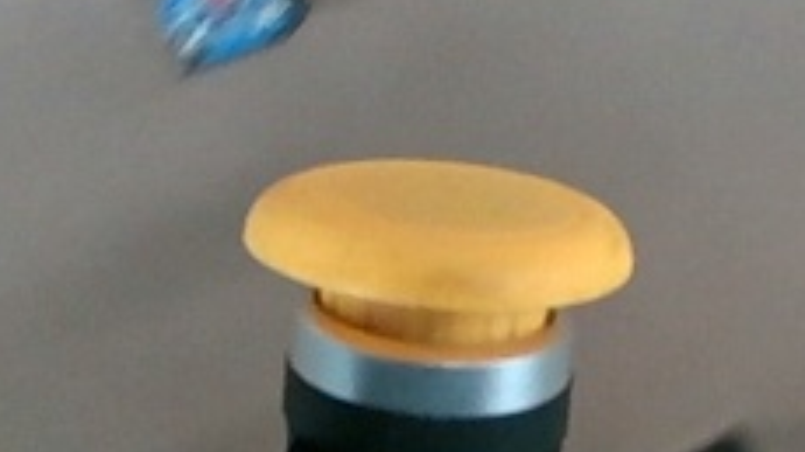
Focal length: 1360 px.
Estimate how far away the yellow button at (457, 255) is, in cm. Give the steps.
True span ≈ 4.0 cm
Endpoints: (250, 220), (623, 283)
Span in the image = √((623 - 250)² + (283 - 220)²) = 378 px
Depth = focal length · true span / span in the image = 1360 · 4.0 / 378 = 14.4 cm
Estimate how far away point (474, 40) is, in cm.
39.1
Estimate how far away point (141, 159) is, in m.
0.404
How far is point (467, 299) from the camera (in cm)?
13.3
